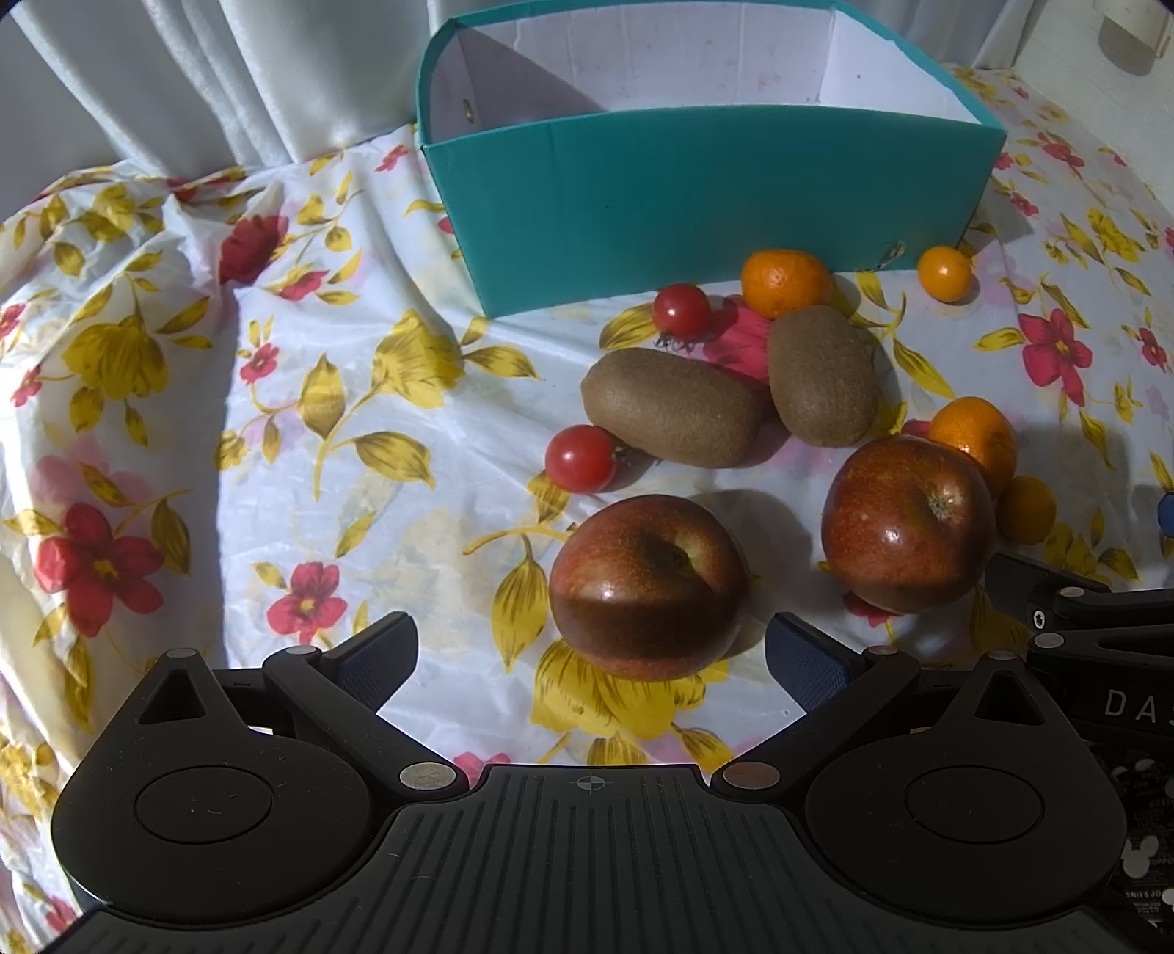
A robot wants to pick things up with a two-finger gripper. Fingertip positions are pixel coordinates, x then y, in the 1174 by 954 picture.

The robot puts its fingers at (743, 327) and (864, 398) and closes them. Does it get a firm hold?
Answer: No

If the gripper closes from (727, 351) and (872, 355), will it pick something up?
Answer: Yes

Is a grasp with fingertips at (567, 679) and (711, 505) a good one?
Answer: Yes

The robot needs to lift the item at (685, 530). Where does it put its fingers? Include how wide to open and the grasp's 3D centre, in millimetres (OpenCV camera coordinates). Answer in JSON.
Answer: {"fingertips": [[527, 586], [775, 602]], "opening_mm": 88, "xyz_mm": [22, 38, 187]}

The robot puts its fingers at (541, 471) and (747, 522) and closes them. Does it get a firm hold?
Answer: No

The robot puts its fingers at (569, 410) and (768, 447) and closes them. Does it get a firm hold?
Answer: Yes

